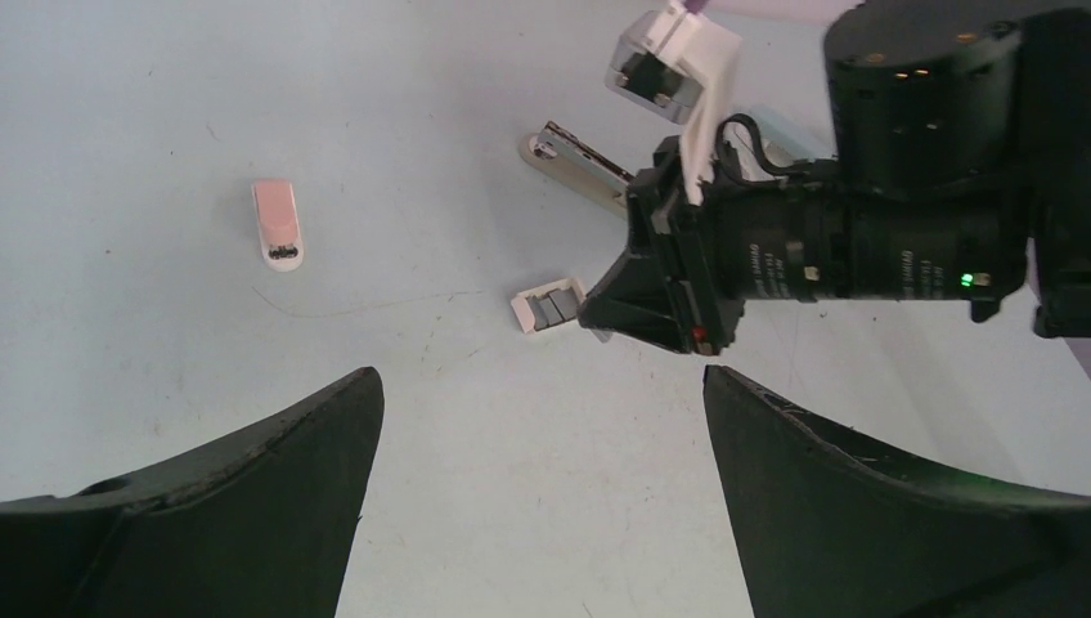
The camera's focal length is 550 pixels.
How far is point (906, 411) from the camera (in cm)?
53.6
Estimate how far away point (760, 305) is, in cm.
53.4
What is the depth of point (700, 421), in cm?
45.6
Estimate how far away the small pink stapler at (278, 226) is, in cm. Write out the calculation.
Real size ≈ 6.5 cm
Endpoints: (270, 178), (286, 270)
Apparent size = √((286 − 270)² + (270 − 178)²) = 93 px
Depth = focal length × real size / apparent size = 550 × 6.5 / 93 = 38.4 cm
